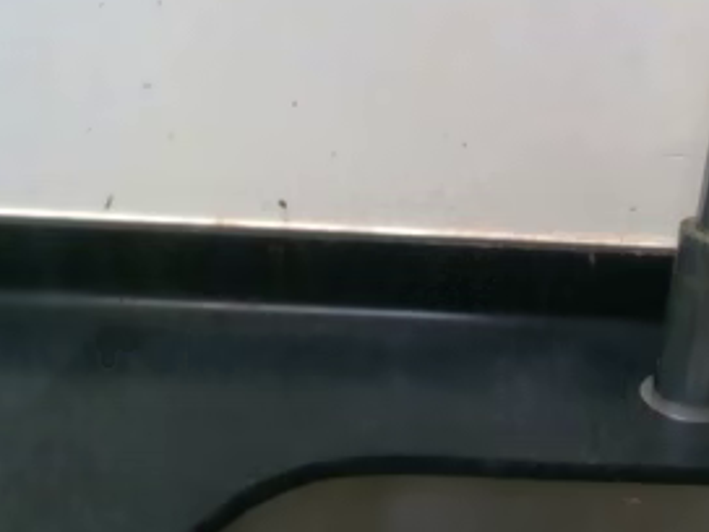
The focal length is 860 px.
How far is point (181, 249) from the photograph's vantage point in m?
0.53

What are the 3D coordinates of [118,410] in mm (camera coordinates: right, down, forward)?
(-114, 72, 442)

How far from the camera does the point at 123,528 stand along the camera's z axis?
1.183 feet

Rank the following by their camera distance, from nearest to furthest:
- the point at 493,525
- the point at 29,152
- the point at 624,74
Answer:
the point at 493,525
the point at 624,74
the point at 29,152

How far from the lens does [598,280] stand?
0.50m

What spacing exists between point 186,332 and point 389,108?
0.571ft

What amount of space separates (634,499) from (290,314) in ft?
0.78

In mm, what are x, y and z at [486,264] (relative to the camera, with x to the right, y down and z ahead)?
(80, -1, 507)

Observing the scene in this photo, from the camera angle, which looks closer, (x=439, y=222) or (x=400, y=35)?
(x=400, y=35)

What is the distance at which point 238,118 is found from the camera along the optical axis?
0.51 metres

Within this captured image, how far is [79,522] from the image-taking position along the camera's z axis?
0.37 metres

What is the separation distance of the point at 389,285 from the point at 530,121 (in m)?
0.13

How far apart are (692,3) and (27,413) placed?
1.315 feet

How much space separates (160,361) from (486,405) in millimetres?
181

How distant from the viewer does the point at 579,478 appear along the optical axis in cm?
38.5

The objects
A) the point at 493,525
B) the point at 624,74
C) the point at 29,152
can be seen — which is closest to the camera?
the point at 493,525

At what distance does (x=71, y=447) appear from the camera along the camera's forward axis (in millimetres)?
416

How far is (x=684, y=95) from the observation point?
464 mm

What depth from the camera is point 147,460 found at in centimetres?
40.4

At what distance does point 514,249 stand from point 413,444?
0.15 meters

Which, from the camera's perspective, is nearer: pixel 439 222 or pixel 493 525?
pixel 493 525

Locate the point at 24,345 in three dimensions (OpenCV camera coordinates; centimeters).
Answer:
(-18.0, 4.5, 50.5)
